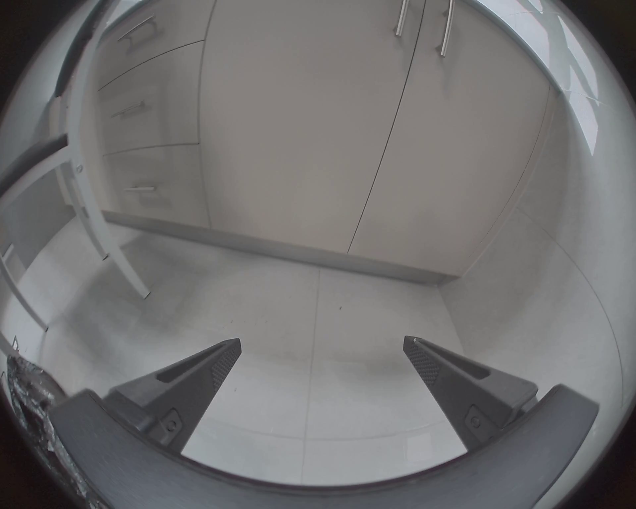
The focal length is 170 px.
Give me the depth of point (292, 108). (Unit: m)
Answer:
Around 0.243 m
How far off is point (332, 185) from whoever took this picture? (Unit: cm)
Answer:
Around 33.5 cm
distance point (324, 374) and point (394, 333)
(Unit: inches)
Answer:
Around 8.7 in
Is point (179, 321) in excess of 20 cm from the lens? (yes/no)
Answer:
Yes
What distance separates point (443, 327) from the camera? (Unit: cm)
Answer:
Around 45.1 cm
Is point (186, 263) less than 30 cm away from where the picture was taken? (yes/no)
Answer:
No
